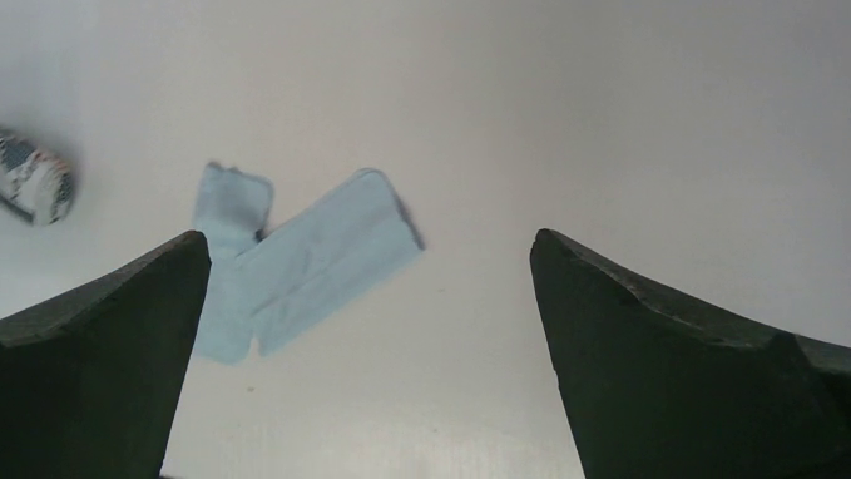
- measured fingertip distance to the light blue cloth at (287, 278): 22.0 cm
